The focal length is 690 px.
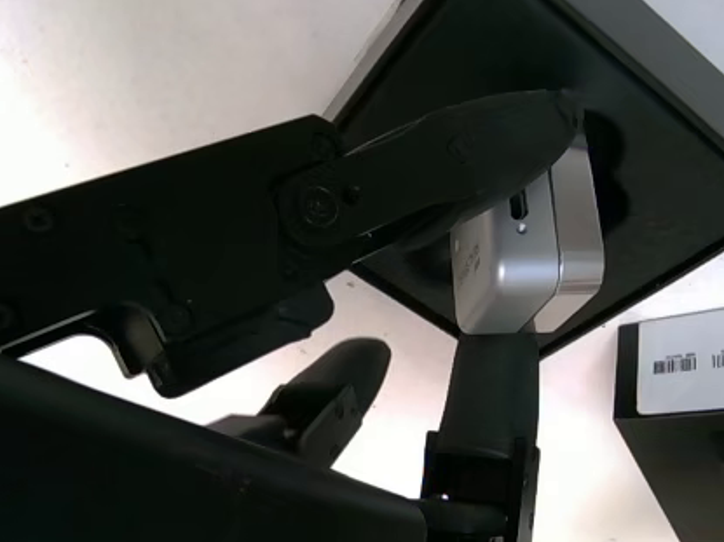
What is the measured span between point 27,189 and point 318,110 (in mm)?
136

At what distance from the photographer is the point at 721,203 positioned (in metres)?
0.14

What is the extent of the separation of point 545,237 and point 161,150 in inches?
5.95

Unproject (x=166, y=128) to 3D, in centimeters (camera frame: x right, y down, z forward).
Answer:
(-6.3, -4.6, 22.7)

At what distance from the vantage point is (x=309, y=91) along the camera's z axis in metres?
0.20

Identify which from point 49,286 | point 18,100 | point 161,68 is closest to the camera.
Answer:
point 49,286

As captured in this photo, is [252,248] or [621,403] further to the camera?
[621,403]

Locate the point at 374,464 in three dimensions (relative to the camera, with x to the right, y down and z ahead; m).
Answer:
(0.007, 0.106, 0.368)

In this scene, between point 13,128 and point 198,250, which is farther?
point 13,128

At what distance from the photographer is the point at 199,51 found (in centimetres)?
20.1

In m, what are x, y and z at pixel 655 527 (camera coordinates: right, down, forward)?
(0.149, 0.130, 0.333)

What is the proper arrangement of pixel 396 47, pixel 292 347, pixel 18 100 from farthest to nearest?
1. pixel 292 347
2. pixel 18 100
3. pixel 396 47

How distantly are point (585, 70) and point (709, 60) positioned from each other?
0.05m

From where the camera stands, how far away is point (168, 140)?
0.758ft

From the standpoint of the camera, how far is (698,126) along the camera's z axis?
13.5 cm

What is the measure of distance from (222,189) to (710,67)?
130 mm

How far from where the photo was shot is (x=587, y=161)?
13.6 cm

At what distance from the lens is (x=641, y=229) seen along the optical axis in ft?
0.51

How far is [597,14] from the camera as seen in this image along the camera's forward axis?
0.435ft

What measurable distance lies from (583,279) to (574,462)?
20.7 cm

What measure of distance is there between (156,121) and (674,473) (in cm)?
20.6

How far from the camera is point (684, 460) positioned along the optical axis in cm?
21.5

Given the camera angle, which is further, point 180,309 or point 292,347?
point 292,347
